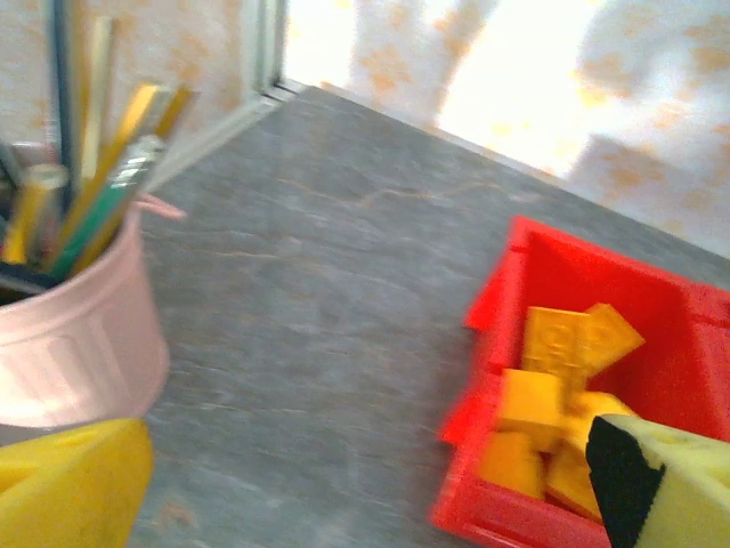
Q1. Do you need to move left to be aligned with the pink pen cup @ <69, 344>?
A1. yes

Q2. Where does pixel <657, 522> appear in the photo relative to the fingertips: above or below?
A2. below

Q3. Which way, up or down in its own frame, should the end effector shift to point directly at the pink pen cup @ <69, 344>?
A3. down

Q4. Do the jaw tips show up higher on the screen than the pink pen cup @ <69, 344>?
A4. no

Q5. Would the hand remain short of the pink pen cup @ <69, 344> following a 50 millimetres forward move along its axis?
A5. yes

